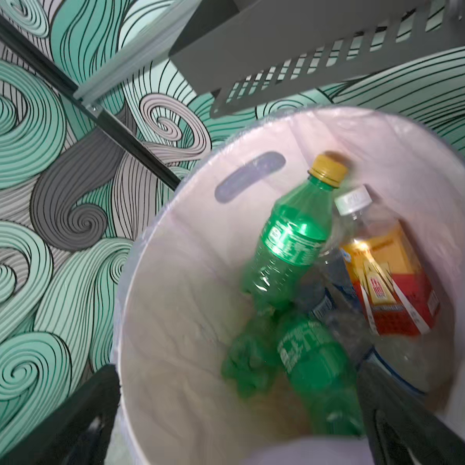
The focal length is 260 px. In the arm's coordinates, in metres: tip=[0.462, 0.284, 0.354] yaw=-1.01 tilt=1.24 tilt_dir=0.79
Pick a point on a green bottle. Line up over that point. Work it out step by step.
Green bottle: pixel (293, 237)
Spot straight below the gripper: (352, 423)
Gap right in the picture ≈ 0.000 m
Gap up in the picture ≈ 0.129 m
Picture right, in the arm's axes = (cos(yaw), sin(yaw)) = (cos(-1.01), sin(-1.01)) = (0.532, -0.847)
Picture up, in the arm's axes = (-sin(yaw), cos(yaw)) = (0.847, 0.532)
Move = gap right * picture right + gap up * picture up = 0.000 * (0.532, -0.847) + 0.129 * (0.847, 0.532) = (0.109, 0.069) m
Goal = tip + move = (0.462, 0.284) + (0.109, 0.069) = (0.571, 0.353) m
Length of the move = sqrt(0.109^2 + 0.069^2) = 0.129 m
Lined up before the move (within 0.02 m)? 0.129 >= 0.02, so no
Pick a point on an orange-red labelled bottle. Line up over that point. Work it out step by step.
Orange-red labelled bottle: pixel (385, 282)
Spot straight below the gripper: (352, 423)
Gap right in the picture ≈ 0.057 m
Gap up in the picture ≈ 0.096 m
Picture right, in the arm's axes = (cos(yaw), sin(yaw)) = (cos(-1.01), sin(-1.01)) = (0.532, -0.847)
Picture up, in the arm's axes = (-sin(yaw), cos(yaw)) = (0.847, 0.532)
Move = gap right * picture right + gap up * picture up = 0.057 * (0.532, -0.847) + 0.096 * (0.847, 0.532) = (0.112, 0.003) m
Goal = tip + move = (0.462, 0.284) + (0.112, 0.003) = (0.574, 0.287) m
Length of the move = sqrt(0.112^2 + 0.003^2) = 0.112 m
Lined up before the move (within 0.02 m)? 0.112 >= 0.02, so no
